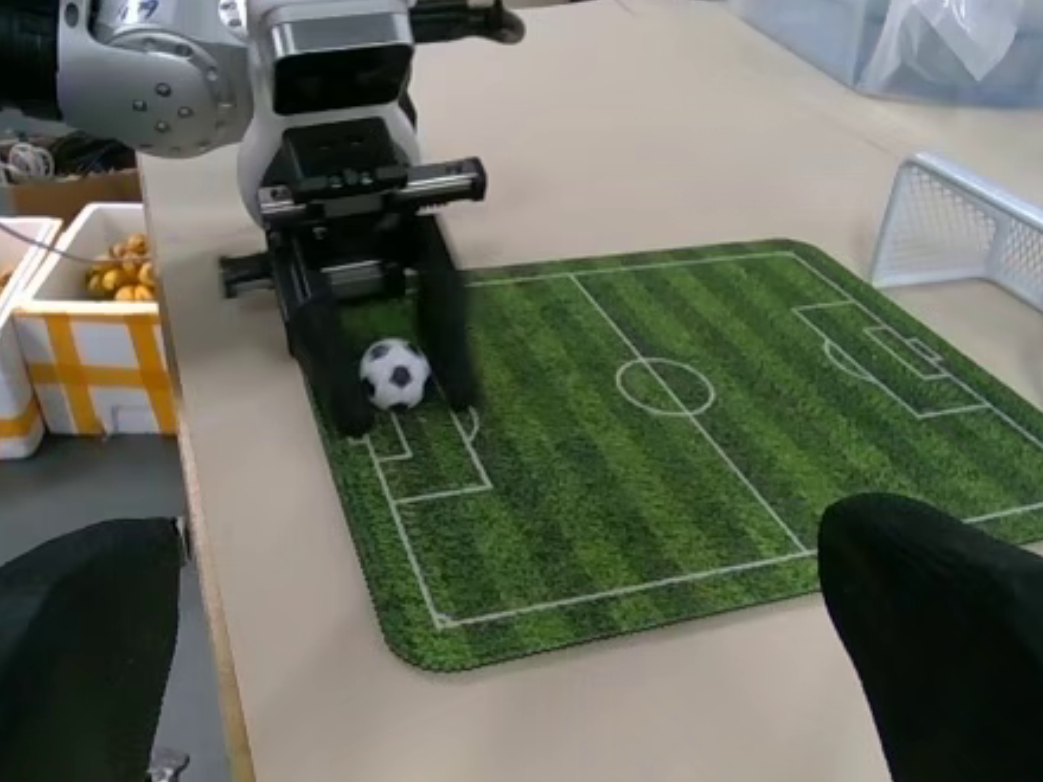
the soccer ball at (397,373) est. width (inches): 0.8
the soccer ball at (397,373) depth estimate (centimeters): 29.8
